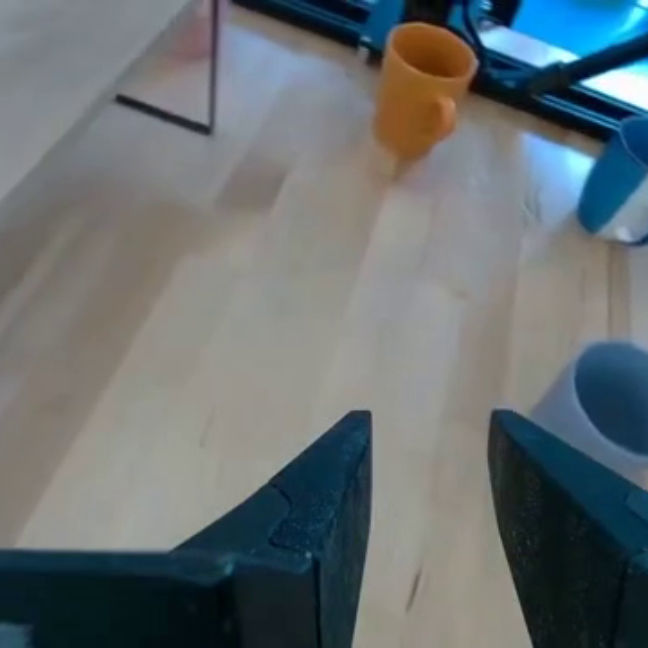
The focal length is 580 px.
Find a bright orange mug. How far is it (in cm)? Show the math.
Position in the image: (431, 60)
Edges: (380, 85), (458, 100)
Size in pixels = √((458 - 380)² + (100 - 85)²) = 79 px
True size ≈ 8.0 cm
Depth = focal length · true size / size in pixels = 580 · 8.0 / 79 = 58.7 cm
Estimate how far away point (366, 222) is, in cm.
54.9
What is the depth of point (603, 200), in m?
0.586
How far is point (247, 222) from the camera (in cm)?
51.2
